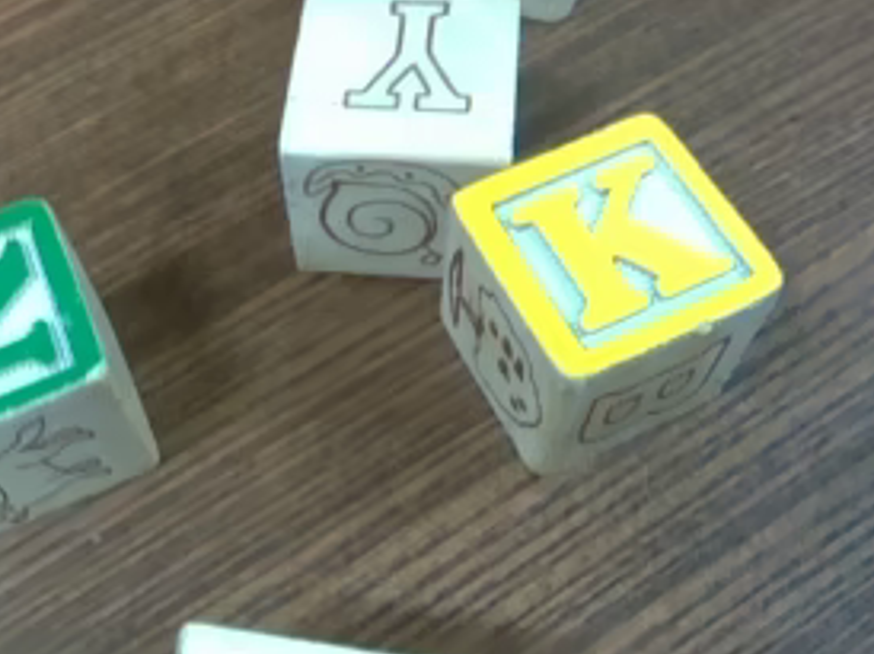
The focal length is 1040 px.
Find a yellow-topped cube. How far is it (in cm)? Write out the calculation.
Location: (614, 272)
Edges: (464, 356), (741, 217)
Size in pixels = √((741 − 464)² + (356 − 217)²) = 310 px
Actual size ≈ 4.0 cm
Distance = focal length × actual size / size in pixels = 1040 × 4.0 / 310 = 13.4 cm
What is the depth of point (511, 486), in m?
0.146
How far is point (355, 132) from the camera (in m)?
0.137
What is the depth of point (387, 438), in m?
0.151
